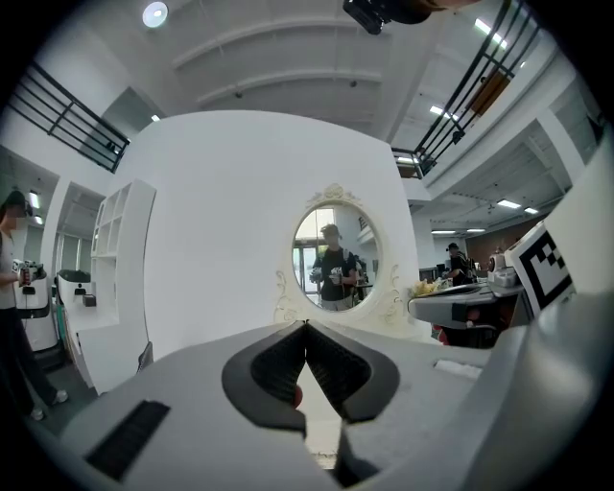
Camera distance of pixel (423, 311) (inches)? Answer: 5.4 inches or so.
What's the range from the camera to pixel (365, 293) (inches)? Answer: I'd estimate 27.1 inches.
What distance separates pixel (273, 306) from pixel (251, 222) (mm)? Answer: Best guess: 475 millimetres.
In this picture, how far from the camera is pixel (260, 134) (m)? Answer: It's about 0.899 metres away.
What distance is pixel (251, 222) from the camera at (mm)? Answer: Roughly 781 millimetres.
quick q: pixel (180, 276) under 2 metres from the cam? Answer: yes
